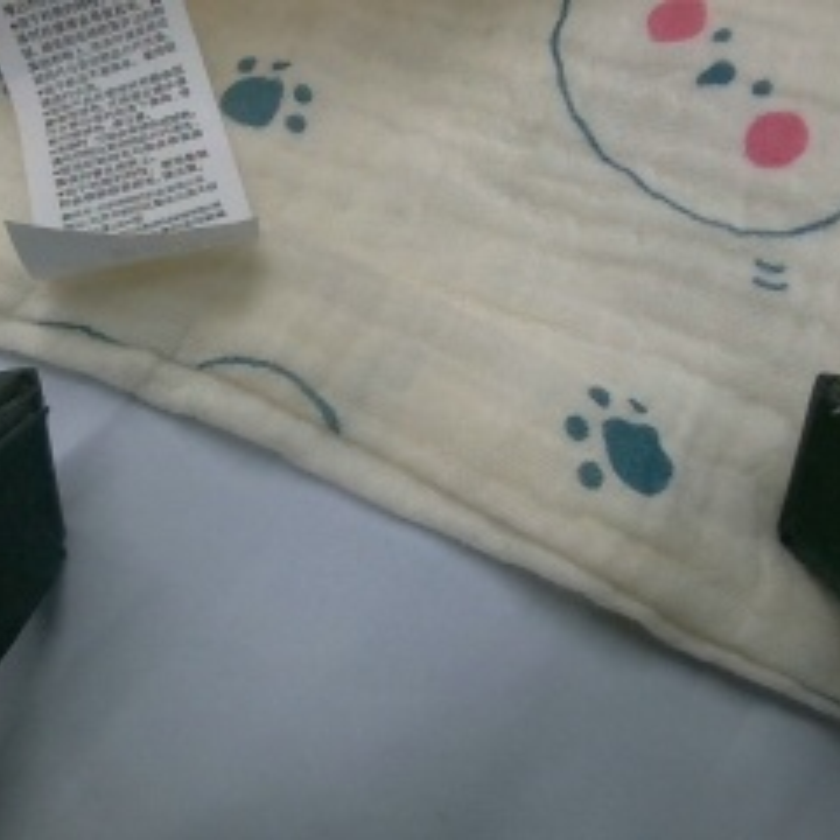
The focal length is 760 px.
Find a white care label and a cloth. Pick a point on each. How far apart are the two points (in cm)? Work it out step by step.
White care label: pixel (110, 134), depth ≈ 12.5 cm
Cloth: pixel (470, 225), depth ≈ 12.2 cm
Difference in the image plane ≈ 6.1 cm
Depth difference = 12.5 − 12.2 = 0.3 cm
Total distance = √(difference in the image plane² + depth difference²) = √(6.1² + 0.3²) = 6.1 cm
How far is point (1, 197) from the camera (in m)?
0.123
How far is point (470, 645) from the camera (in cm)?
9.7
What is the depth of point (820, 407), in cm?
8.2
